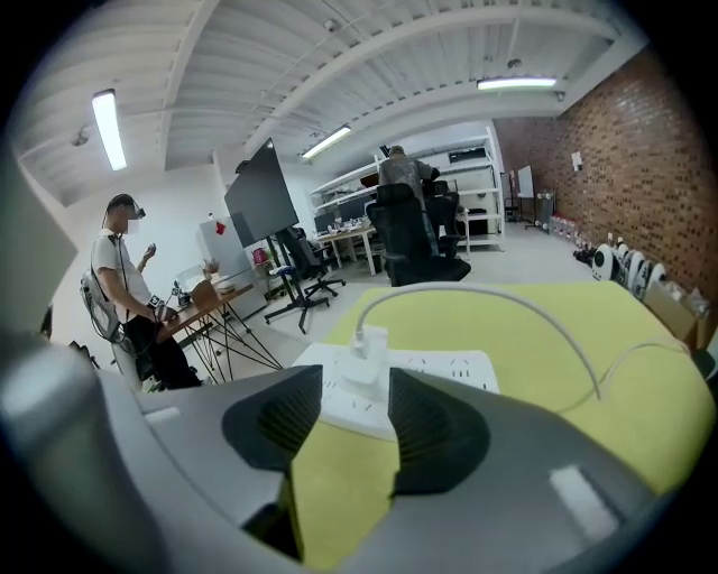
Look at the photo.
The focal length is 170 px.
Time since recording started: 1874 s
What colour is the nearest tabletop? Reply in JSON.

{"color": "yellow"}

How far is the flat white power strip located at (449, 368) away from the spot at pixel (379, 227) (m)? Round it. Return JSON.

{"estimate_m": 1.3}

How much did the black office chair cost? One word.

Unknown

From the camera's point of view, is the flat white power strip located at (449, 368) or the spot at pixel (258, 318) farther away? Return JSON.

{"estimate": "spot at pixel (258, 318)"}

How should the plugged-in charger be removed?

Grip its body, not the cable.

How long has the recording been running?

1874 seconds

